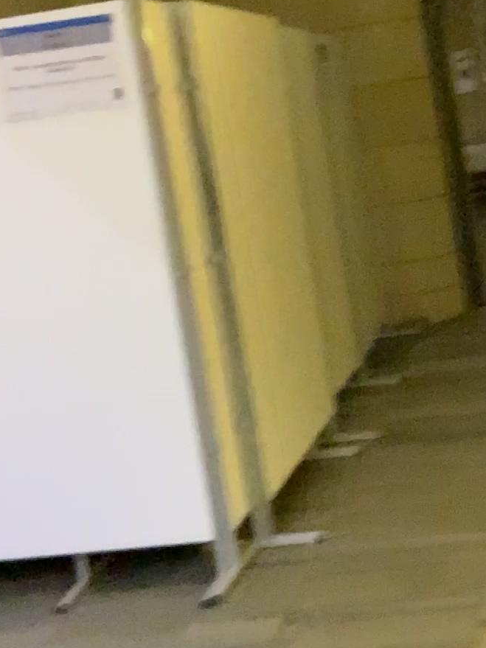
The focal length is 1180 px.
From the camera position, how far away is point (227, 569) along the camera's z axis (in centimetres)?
396

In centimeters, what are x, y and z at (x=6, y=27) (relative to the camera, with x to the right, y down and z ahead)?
(-76, -95, 380)

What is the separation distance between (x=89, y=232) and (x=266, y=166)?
1.04m

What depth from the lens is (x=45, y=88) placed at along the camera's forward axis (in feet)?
12.6

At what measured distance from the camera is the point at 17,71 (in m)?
3.85

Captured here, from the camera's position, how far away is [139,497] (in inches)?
160

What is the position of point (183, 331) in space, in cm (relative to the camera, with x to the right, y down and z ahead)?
(-20, 2, 394)

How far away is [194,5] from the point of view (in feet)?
14.2

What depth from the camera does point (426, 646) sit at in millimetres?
3240

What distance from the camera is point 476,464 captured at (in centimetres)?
467

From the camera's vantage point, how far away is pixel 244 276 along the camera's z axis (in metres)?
4.37

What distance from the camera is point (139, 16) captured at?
3.86 meters

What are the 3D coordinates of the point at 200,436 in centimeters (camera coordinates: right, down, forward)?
(-14, 37, 400)
